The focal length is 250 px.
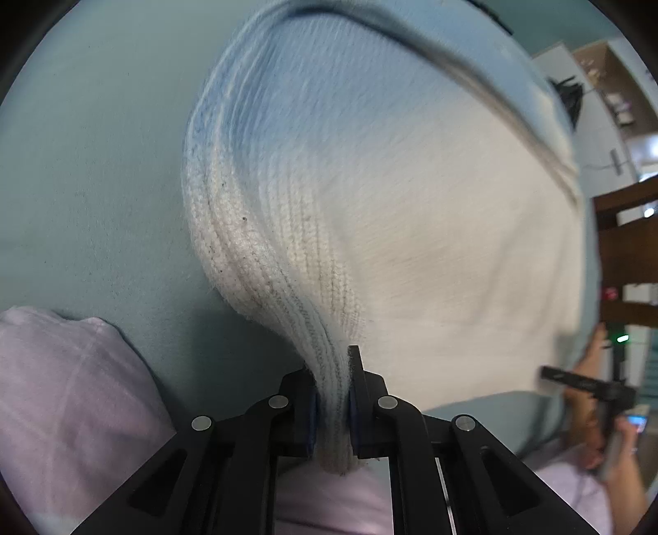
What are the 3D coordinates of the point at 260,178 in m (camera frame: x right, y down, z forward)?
(-0.040, -0.057, 0.129)

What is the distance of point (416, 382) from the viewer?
171 millimetres

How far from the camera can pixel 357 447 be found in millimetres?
66

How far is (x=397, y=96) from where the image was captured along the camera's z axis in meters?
0.15

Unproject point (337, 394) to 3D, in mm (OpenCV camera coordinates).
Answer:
(2, 44, 93)

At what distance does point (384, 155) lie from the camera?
149mm

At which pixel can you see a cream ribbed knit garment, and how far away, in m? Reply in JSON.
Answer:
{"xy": [412, 214], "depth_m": 0.158}

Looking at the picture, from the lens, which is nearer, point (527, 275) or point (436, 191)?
point (436, 191)

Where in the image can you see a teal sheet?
[91,164]

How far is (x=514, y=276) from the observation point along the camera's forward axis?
19.2cm

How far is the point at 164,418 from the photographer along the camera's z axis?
0.11m

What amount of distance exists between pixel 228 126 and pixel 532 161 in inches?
11.98

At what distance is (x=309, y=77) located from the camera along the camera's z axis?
132 millimetres

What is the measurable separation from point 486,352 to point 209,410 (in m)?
0.23

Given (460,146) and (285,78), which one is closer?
(285,78)

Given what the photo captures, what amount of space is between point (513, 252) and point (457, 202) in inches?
3.21

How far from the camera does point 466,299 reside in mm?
176

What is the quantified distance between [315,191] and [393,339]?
10.5 cm

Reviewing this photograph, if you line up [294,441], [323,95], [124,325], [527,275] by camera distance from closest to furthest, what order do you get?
[294,441] → [124,325] → [323,95] → [527,275]
